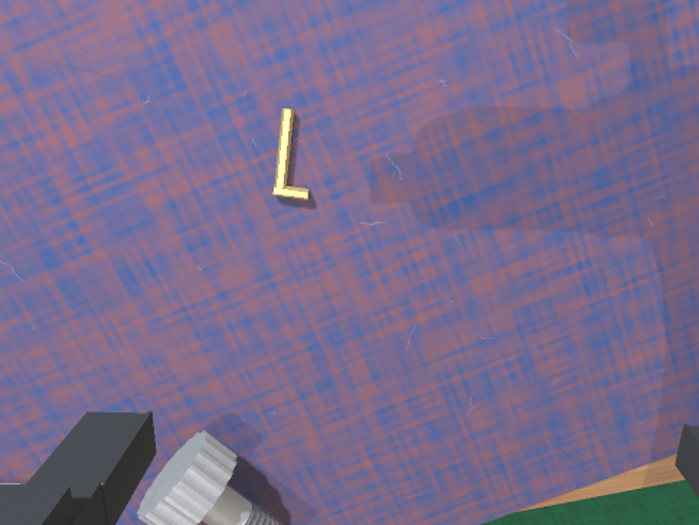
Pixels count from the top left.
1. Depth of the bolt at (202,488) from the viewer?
Approximately 27.8 cm.
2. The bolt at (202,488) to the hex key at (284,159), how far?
Approximately 15.4 cm.
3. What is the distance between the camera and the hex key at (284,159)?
Approximately 27.0 cm.
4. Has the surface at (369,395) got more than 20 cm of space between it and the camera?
Yes.
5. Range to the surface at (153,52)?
Approximately 26.1 cm.
